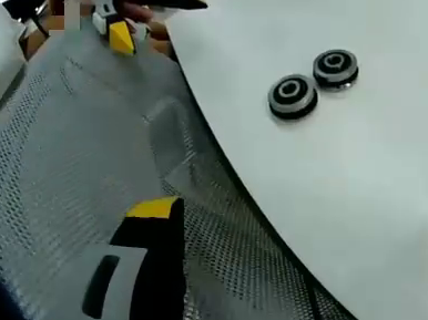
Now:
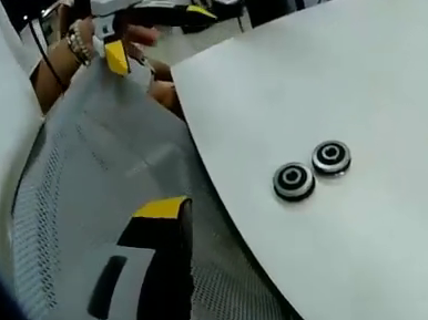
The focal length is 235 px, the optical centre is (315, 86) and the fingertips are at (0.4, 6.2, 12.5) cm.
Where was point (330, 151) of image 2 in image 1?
[334, 59]
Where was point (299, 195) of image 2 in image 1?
[298, 110]
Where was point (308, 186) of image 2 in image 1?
[308, 100]
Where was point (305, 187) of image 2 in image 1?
[305, 101]
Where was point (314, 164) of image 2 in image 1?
[315, 74]
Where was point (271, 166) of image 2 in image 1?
[266, 83]
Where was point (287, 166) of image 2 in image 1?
[285, 79]
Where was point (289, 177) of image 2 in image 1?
[287, 90]
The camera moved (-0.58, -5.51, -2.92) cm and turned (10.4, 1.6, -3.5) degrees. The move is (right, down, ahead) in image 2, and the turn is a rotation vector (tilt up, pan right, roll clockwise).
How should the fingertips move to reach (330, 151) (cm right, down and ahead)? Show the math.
Same point in image 1: (334, 59)
Lens distortion: small
Corrected for the turn = (334, 59) rotated by (-10.4, -1.6, 3.5) degrees = (328, 103)
Parallax in y = 103 - 151 = -48 px
Pixels from centre = 103 - 86 = 17 px
Depth = (focal length * move down - pixels from centre * move ahead) / parallax = (235 * (-5.51) - 17 * (-2.92)) / (-48) = (-1294.85 - (-49.64)) / (-48) = -1245.21 / (-48) = 25.9 cm
Right of the camera: about 1.7 cm
Down from the camera: about 7.3 cm
From the fingertips = (right, down, depth) - fingertips = (1.7, 7.3, 25.9) - (0.4, 6.2, 12.5) = (1.3, 1.1, 13.4) cm
Is that point where the fingertips would close? no
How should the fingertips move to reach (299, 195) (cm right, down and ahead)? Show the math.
Same point in image 1: (298, 110)
Lens distortion: too large to triangulate
Estimated depth: about 21.5 cm
Right of the camera: about -1.6 cm
Down from the camera: about 10.8 cm
From the fingertips = (right, down, depth) - fingertips = (-1.6, 10.8, 21.5) - (0.4, 6.2, 12.5) = (-2.0, 4.6, 9.0) cm
Is that point where the fingertips would close? no
